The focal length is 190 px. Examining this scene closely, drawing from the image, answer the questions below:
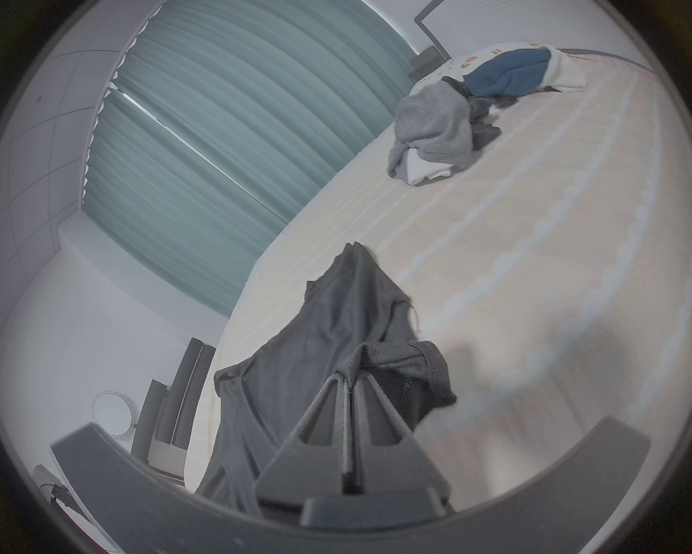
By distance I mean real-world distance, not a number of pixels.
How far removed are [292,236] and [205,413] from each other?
808mm

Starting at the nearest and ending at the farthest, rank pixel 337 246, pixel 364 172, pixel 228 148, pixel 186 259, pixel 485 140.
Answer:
pixel 485 140 → pixel 337 246 → pixel 364 172 → pixel 228 148 → pixel 186 259

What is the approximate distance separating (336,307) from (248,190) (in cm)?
151.2

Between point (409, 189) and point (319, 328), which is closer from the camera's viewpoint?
point (319, 328)

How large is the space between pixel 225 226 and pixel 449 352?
1867mm

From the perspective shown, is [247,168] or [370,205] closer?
[370,205]

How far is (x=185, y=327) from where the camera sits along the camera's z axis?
1.746 metres

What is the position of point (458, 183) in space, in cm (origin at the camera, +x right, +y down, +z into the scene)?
(16.5, -13.8, 22.9)

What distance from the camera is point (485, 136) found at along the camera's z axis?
0.213m

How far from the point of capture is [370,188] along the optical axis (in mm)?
468

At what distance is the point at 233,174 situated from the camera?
1221 millimetres

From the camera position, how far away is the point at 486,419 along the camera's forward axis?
3.41 inches

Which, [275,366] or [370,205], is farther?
[370,205]

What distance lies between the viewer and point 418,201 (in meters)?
0.277

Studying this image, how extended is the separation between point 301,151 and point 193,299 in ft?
7.269

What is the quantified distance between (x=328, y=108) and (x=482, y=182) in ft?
4.488

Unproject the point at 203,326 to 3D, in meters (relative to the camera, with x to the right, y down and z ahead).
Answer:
(-1.773, 0.618, 1.947)

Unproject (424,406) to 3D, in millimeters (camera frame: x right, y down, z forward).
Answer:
(57, 92, 110)

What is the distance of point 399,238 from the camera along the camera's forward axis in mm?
261

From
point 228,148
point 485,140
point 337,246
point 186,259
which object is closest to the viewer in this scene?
point 485,140

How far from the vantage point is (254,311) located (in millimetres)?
610

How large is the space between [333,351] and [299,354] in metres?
0.078

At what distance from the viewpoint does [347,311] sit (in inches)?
9.60
